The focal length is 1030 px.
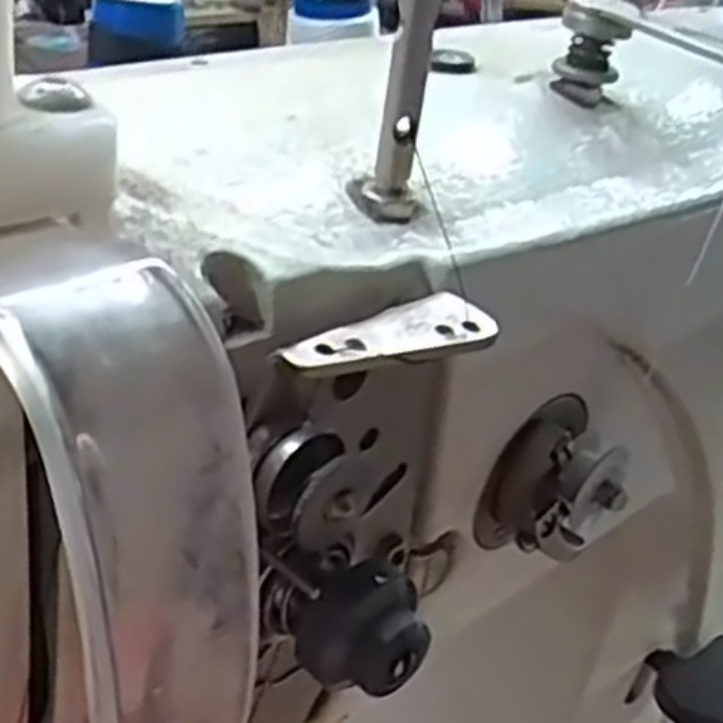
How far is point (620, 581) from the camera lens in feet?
1.27

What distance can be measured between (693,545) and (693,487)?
0.123ft

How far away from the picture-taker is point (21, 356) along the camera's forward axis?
119 millimetres

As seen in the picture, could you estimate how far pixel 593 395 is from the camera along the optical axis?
242 mm

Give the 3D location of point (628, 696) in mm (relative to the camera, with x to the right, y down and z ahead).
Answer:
(111, 140, 430)

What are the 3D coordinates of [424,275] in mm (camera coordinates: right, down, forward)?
(11, -15, 186)

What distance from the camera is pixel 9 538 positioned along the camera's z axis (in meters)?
0.14

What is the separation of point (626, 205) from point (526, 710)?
0.29 meters

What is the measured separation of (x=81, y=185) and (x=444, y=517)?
117mm

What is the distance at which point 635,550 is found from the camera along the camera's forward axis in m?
0.37

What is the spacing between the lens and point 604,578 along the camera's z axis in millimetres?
391

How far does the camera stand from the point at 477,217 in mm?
203

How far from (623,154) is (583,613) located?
22.0 centimetres

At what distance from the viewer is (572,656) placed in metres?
0.42

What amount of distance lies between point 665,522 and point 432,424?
18.4 cm

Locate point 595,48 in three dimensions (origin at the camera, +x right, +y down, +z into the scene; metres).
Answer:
(0.056, -0.075, 0.256)

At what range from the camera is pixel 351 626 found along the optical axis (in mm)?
165

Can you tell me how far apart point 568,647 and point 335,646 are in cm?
27.8
